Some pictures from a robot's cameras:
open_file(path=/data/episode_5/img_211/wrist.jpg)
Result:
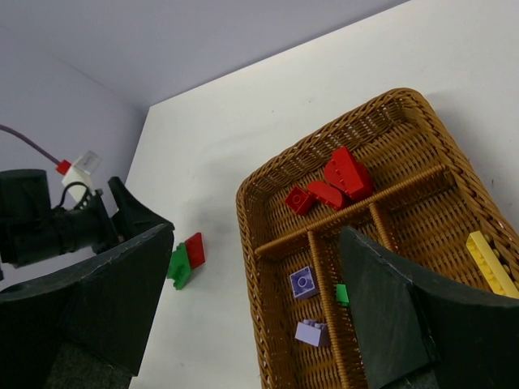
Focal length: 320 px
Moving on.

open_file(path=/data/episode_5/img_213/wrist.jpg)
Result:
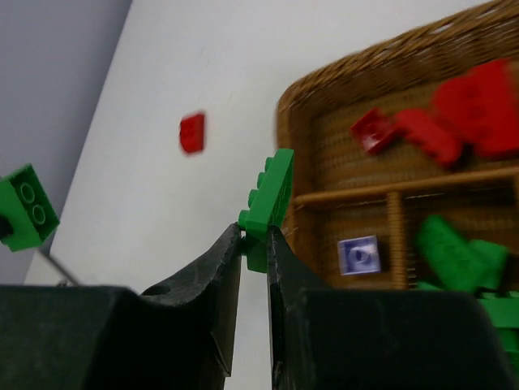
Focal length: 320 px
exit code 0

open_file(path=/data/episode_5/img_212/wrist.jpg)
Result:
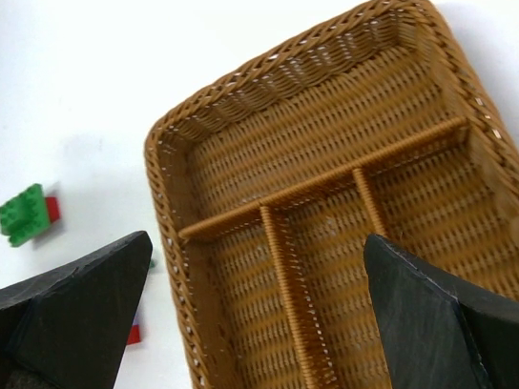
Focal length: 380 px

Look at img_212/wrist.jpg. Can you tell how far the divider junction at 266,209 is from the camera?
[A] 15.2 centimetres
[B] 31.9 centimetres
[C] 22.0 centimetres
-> B
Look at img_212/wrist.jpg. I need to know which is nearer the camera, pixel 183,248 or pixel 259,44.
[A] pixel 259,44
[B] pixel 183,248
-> B
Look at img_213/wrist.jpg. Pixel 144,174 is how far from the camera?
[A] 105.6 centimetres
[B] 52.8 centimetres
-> B
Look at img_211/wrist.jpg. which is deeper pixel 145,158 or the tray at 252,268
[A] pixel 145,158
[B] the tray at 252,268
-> A
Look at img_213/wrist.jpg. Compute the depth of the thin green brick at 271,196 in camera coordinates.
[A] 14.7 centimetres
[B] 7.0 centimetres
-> A
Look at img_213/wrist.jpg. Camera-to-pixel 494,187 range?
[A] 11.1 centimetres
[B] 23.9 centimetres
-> B
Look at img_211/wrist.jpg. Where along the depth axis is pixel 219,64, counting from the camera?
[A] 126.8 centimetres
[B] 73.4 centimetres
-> B
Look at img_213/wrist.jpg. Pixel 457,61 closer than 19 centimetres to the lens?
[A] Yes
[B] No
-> B
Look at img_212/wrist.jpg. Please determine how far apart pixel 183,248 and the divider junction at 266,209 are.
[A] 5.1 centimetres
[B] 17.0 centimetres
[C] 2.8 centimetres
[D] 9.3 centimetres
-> D
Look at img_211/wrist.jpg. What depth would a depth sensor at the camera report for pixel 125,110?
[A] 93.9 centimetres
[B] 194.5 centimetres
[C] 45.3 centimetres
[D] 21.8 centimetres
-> A
